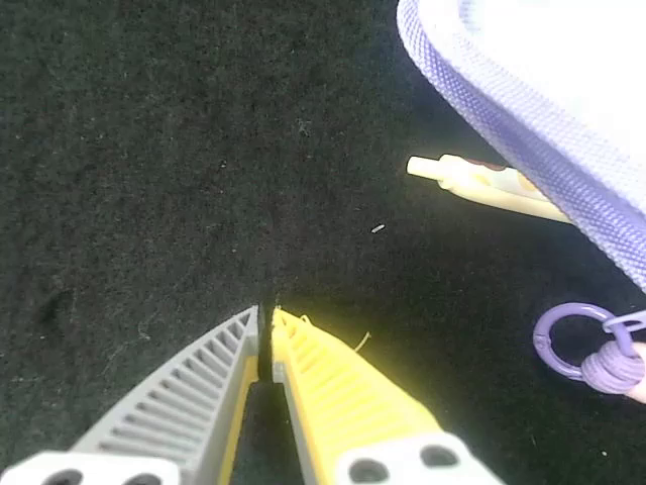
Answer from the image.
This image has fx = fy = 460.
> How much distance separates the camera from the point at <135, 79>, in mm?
Approx. 154 millimetres.
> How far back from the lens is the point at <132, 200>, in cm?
Approx. 14.8 centimetres.
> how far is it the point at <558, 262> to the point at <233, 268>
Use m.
Approx. 0.105 metres.
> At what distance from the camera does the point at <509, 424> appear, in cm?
Approx. 14.2 centimetres.
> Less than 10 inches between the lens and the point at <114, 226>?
Yes.
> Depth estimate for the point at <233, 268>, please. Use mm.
Approx. 146 millimetres.
